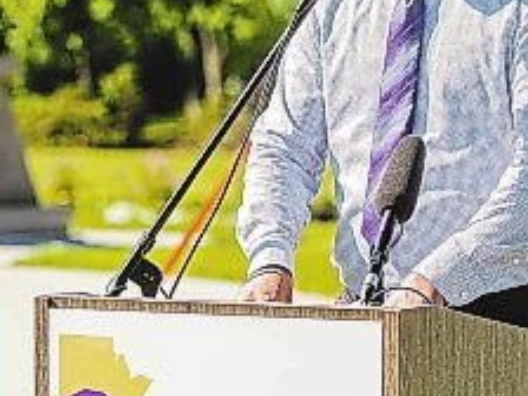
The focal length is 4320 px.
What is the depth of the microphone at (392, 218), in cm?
640.6
